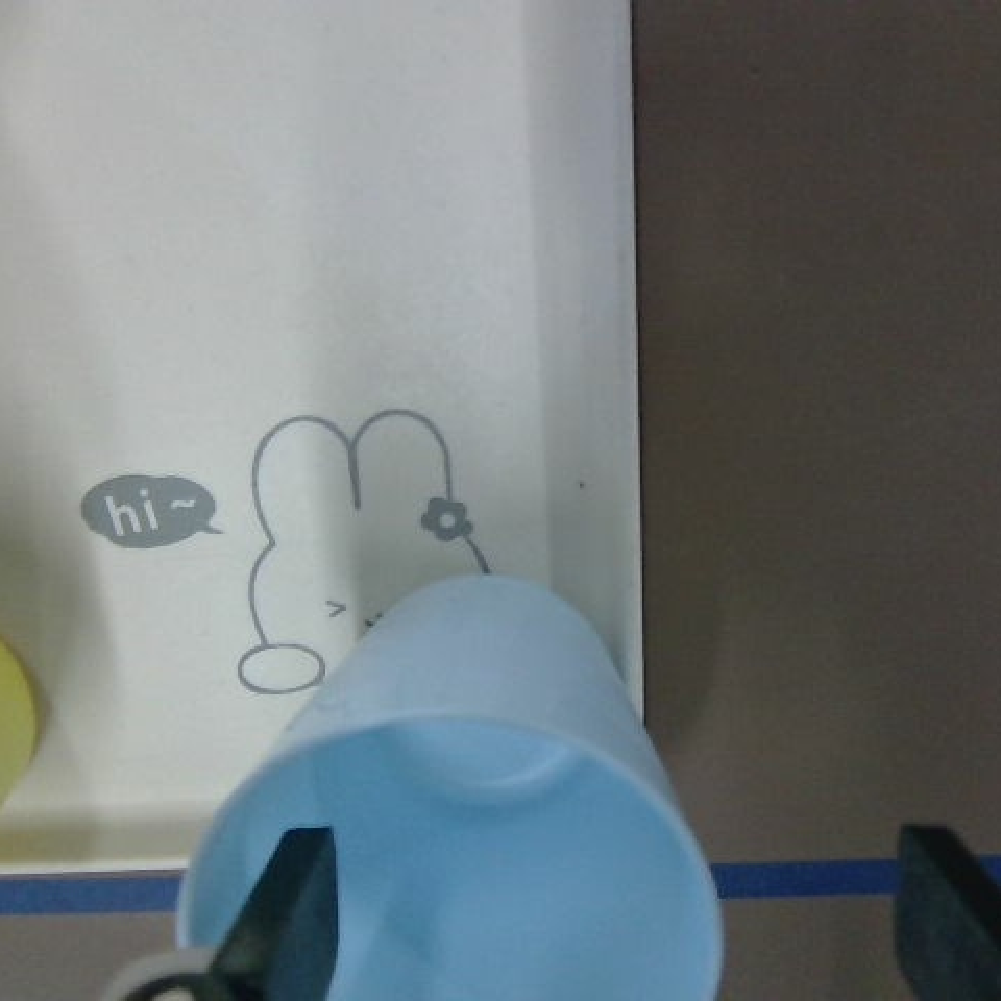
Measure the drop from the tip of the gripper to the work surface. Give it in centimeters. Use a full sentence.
The tool tip's height over the work surface is 6.0 centimetres.

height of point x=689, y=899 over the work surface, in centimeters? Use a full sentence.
Point x=689, y=899 is 6.1 centimetres above the work surface.

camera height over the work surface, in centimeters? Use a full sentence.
The camera is 19.7 centimetres above the work surface.

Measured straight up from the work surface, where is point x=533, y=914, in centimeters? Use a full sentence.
Relative to the work surface, the height of point x=533, y=914 is 4.1 centimetres.

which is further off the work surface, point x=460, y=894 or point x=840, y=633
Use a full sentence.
Of point x=460, y=894 and point x=840, y=633, point x=460, y=894 is higher.

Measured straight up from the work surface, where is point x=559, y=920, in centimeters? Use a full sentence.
Measured up from the work surface, point x=559, y=920 is at 4.4 centimetres.

